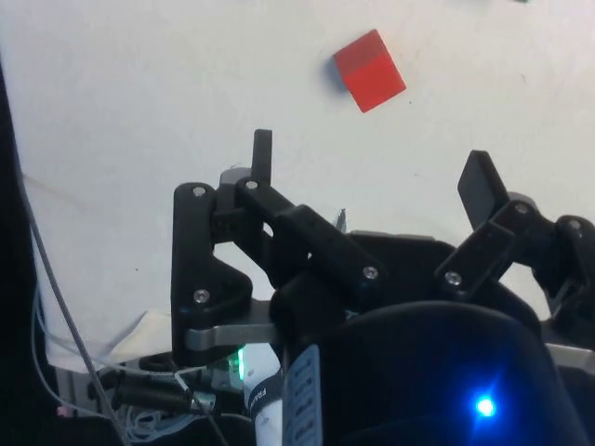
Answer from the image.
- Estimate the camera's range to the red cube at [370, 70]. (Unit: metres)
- 0.542 metres or so.
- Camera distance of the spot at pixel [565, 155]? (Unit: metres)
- Somewhere near 0.711 metres.
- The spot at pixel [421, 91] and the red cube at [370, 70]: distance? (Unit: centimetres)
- Best guess: 10.4 centimetres.
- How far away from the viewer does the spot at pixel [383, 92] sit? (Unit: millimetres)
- Maybe 560 millimetres.
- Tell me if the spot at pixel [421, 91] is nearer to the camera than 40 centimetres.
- Nope.
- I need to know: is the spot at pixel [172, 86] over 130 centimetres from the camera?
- Nope.
